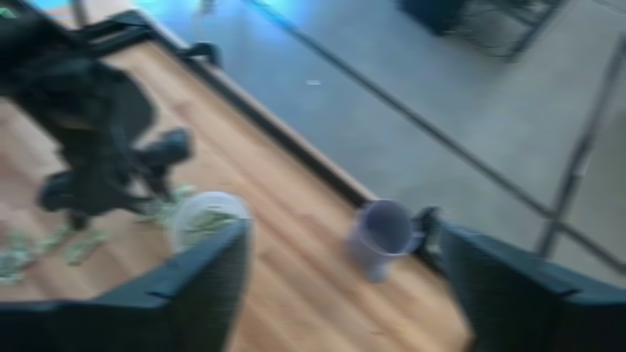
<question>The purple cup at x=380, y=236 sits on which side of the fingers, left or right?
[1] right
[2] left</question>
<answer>1</answer>
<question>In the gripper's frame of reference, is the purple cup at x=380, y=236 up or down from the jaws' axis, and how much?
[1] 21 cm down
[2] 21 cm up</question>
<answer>1</answer>
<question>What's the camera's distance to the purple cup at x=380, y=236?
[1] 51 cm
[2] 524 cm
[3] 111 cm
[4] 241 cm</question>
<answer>1</answer>
